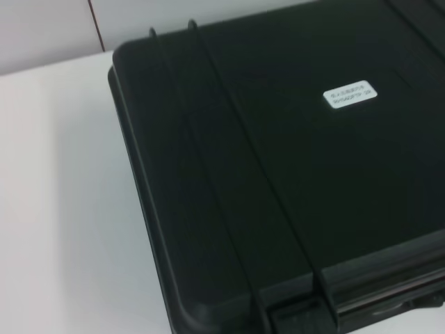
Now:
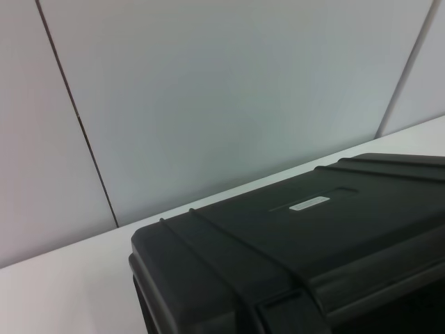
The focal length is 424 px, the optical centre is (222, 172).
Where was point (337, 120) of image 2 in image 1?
out of view
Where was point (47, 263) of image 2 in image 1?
[16, 83]
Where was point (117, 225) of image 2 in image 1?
[102, 50]
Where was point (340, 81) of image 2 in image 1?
out of view
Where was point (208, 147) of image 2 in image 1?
out of view
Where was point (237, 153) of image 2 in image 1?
out of view
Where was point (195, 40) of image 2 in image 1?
out of view
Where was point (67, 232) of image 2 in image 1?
[40, 47]
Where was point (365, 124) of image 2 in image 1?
out of view
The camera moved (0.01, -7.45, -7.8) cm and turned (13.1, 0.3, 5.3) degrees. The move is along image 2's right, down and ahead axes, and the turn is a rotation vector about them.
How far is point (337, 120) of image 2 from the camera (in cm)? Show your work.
Same point in image 1: out of view, so can't triangulate
Depth by eye ~ 54.5 cm
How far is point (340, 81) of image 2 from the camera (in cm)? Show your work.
Same point in image 1: out of view, so can't triangulate
Depth by eye ~ 48.9 cm
